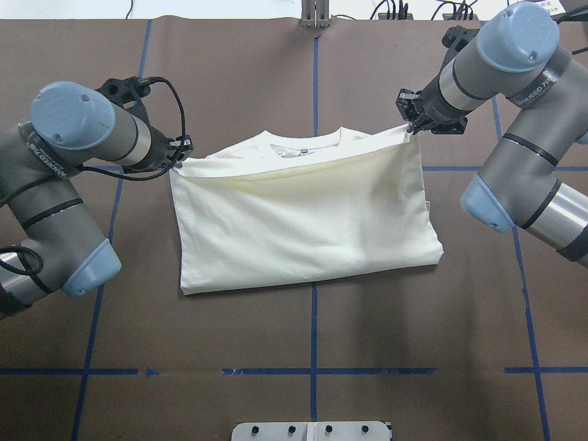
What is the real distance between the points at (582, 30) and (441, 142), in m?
0.48
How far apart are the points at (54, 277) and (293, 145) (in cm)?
52.1
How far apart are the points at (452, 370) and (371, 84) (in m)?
0.63
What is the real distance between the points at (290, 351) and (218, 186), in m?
0.34
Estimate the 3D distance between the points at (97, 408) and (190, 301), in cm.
23.0
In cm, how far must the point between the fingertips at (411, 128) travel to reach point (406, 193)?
13.0
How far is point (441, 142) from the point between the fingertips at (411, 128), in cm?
16.3
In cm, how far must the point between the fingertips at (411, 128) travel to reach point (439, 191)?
16.3
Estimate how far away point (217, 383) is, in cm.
74.8
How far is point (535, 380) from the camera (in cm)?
75.9
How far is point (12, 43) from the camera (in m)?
1.01
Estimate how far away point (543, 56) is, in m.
0.47
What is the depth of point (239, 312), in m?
0.79
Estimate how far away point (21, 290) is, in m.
0.51
